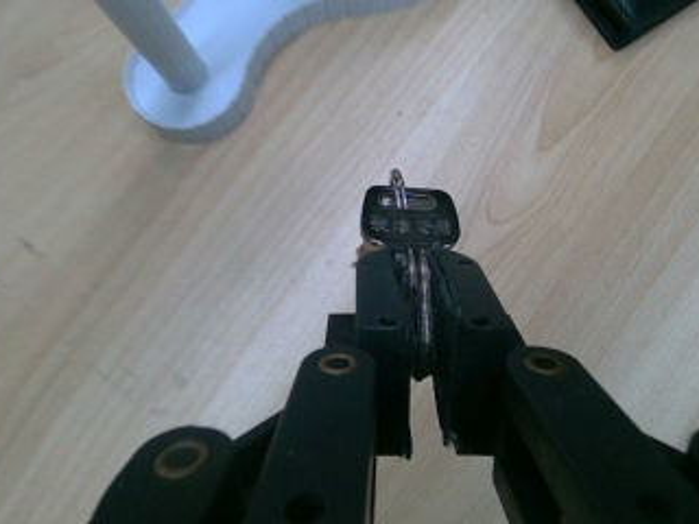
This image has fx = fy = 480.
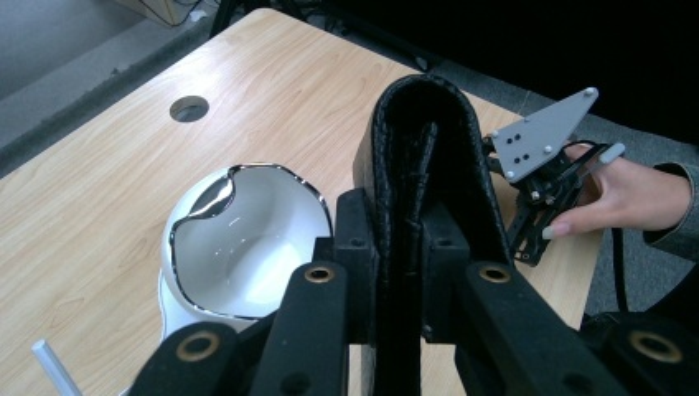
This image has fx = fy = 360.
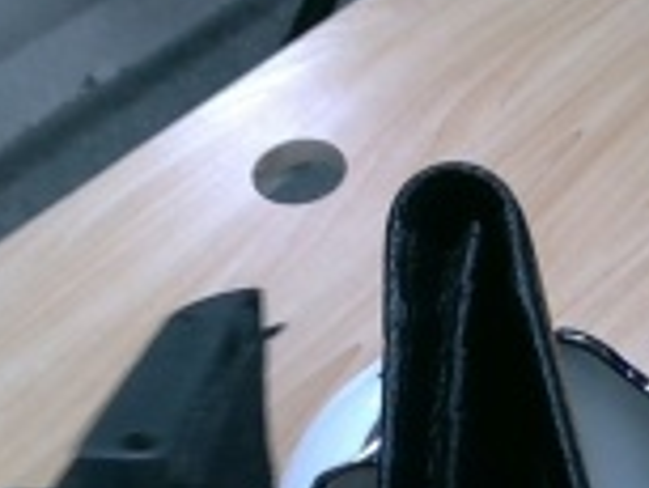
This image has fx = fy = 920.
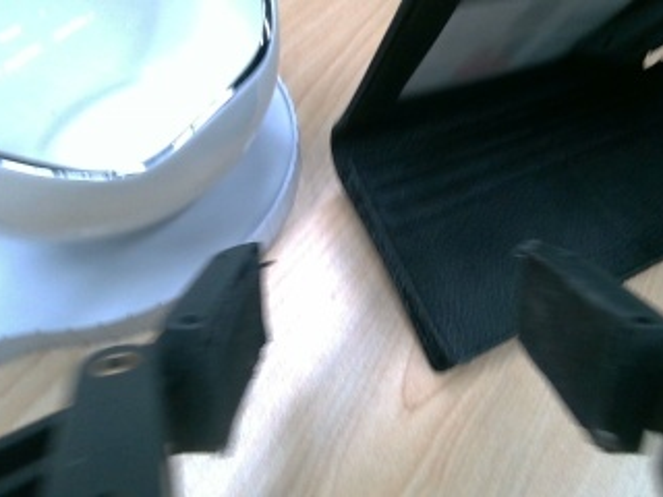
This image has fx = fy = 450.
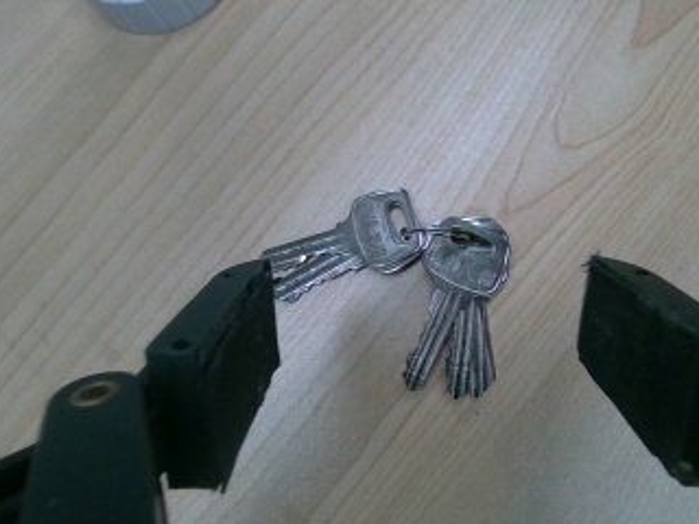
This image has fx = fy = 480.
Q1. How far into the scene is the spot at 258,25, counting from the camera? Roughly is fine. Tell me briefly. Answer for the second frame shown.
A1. It's roughly 57cm from the lens.

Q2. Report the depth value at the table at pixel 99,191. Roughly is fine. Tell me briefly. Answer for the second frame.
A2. About 39cm.

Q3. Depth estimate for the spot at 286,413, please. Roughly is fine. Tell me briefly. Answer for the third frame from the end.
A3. About 39cm.

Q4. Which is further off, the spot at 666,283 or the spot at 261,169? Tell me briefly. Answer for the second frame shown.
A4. The spot at 666,283 is further.

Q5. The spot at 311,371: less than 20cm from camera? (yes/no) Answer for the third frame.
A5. no

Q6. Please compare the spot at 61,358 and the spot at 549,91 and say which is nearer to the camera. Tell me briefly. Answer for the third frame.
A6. The spot at 61,358 is closer to the camera.

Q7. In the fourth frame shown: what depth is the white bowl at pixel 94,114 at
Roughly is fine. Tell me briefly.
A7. Somewhere near 19cm.

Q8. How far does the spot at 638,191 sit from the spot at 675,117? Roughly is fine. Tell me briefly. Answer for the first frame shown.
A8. It comes to 4cm.

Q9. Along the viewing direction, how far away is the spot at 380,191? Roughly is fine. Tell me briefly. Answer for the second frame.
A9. About 9cm.

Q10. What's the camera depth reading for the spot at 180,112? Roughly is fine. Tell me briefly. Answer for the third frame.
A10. It's about 150cm away.

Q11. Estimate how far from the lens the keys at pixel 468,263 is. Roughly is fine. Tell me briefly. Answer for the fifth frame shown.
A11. I'd say 14cm.

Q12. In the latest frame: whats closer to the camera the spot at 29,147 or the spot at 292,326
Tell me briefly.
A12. I'd say the spot at 292,326.

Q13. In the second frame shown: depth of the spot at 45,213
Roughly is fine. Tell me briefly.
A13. Depth: 37cm.

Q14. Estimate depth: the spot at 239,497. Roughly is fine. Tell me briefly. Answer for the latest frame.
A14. Somewhere near 14cm.

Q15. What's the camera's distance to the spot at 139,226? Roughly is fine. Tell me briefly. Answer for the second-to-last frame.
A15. It's roughly 14cm from the lens.

